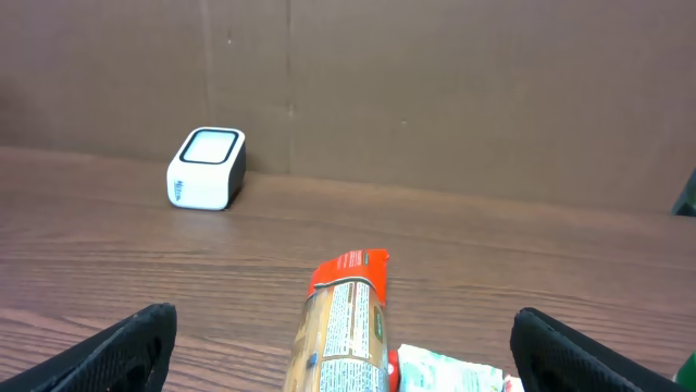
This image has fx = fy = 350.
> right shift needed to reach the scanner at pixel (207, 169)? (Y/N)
N
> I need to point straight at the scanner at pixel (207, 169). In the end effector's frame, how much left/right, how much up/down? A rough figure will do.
It's 20 centimetres left and 10 centimetres down.
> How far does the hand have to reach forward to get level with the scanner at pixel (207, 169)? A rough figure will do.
The scanner at pixel (207, 169) is 39 centimetres ahead.
